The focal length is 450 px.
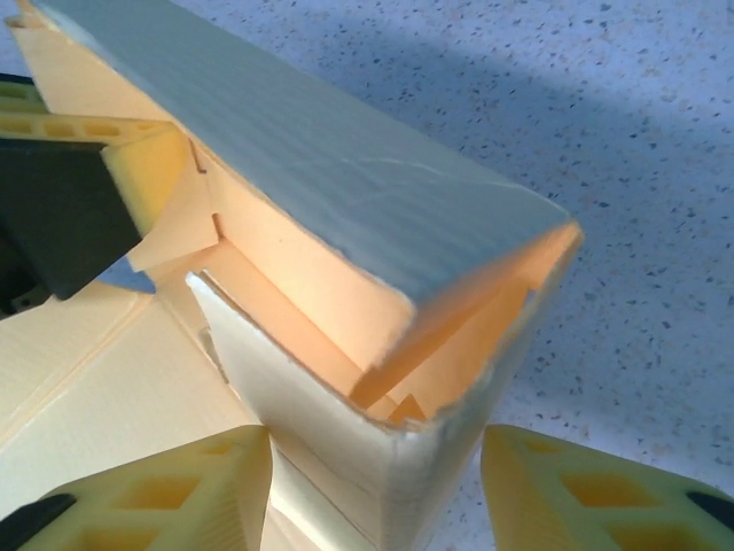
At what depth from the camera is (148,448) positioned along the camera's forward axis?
0.174m

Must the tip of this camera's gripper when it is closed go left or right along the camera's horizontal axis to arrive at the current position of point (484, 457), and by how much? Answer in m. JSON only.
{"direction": "right", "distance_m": 0.023}

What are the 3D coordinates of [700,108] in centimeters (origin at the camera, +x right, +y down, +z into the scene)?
(13.4, -7.0, 18.0)

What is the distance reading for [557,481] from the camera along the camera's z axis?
0.067m

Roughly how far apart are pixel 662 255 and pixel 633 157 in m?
0.043

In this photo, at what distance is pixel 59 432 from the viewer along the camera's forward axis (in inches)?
7.00

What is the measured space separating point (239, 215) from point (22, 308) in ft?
0.264

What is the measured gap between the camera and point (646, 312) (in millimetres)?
170

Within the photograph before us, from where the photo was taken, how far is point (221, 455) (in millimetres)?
77

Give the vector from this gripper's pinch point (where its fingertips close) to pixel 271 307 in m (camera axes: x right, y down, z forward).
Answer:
(-0.042, -0.023, 0.097)

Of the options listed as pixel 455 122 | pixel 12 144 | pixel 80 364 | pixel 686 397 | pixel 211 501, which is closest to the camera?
pixel 211 501

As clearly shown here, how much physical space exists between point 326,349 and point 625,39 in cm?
18.8

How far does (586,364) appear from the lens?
6.79 inches

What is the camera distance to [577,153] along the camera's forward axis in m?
0.192

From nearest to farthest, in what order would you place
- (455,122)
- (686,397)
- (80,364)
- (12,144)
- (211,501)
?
(211,501), (12,144), (686,397), (80,364), (455,122)

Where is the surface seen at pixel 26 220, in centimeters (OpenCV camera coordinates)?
(-10.2, -1.8, 13.2)

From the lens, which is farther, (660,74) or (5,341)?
(660,74)

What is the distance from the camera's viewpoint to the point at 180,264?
0.657 feet

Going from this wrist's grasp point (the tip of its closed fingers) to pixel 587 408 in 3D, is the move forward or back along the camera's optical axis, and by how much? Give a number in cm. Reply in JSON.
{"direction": "forward", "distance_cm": 7.6}

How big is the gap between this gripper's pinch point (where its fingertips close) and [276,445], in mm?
24

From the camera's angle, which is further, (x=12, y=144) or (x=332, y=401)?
(x=12, y=144)

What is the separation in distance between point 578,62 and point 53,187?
21.3 centimetres

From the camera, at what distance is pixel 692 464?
0.154 m

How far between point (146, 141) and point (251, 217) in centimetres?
4.5

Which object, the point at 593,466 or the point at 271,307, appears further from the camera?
the point at 271,307

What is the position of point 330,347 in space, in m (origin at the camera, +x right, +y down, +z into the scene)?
(-0.015, 0.027, 0.182)

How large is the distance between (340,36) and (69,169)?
0.176 m
